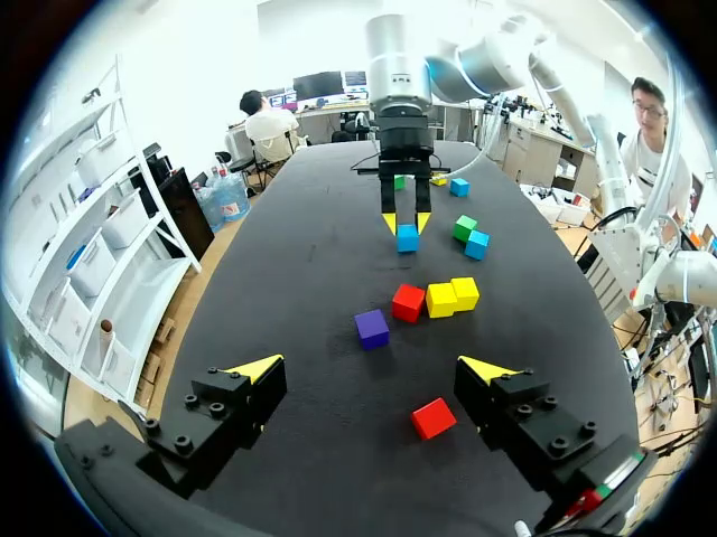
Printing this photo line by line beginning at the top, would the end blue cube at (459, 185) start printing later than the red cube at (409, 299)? no
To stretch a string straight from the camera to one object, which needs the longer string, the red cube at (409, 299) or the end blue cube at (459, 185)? the end blue cube
